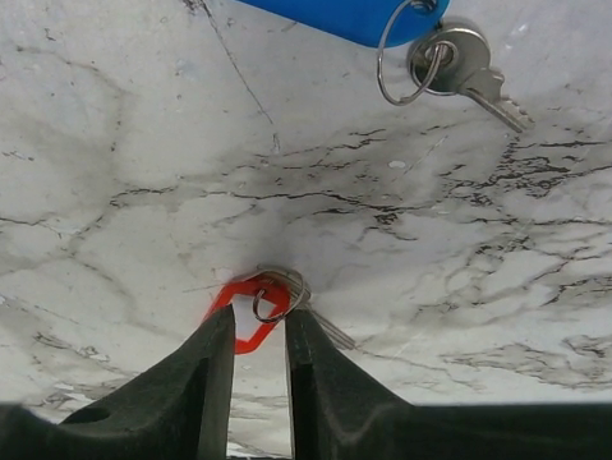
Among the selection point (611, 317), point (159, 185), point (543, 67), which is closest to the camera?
point (543, 67)

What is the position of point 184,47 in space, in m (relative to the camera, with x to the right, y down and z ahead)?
(-0.024, -0.036, 0.100)

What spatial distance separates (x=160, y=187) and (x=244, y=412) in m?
0.138

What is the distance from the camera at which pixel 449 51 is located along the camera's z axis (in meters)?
0.099

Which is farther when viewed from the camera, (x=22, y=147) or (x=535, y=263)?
(x=535, y=263)

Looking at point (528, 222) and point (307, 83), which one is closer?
point (307, 83)

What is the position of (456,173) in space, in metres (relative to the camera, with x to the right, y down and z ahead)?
(0.036, -0.013, 0.122)

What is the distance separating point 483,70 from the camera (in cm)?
10.2

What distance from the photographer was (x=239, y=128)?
11.3cm

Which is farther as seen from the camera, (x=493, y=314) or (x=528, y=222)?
(x=493, y=314)

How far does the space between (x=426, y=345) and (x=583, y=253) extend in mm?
61

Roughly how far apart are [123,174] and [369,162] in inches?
2.39

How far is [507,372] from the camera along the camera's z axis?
19.2cm

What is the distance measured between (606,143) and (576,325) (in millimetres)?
76

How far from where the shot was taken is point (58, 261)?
15.0 cm

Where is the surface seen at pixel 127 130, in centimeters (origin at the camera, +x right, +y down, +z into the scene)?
(-4.1, -2.3, 11.5)

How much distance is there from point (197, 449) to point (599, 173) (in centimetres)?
10.8

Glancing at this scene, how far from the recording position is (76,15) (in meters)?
0.095

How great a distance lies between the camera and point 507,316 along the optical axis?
0.165m

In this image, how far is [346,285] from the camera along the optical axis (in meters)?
0.155

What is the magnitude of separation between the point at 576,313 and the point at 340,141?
10.3 cm

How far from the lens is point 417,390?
0.674ft

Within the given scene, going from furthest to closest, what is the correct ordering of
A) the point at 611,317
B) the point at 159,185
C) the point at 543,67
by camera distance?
1. the point at 611,317
2. the point at 159,185
3. the point at 543,67
